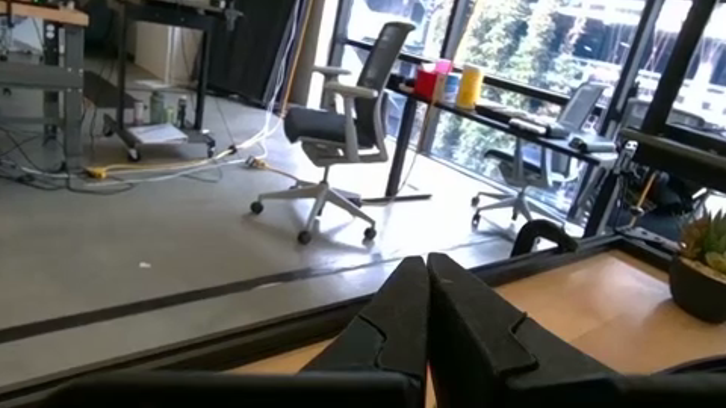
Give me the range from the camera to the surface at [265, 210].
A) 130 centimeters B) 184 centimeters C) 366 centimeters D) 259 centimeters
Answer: D
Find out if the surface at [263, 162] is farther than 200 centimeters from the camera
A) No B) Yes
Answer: B
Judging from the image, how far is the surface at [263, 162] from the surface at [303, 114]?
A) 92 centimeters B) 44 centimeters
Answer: A
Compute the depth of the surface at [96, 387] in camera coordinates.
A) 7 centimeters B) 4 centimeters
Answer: B
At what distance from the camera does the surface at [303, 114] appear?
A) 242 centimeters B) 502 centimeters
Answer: A
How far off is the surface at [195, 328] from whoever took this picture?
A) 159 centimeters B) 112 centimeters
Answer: A
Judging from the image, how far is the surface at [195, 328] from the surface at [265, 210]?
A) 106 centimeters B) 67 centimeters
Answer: A
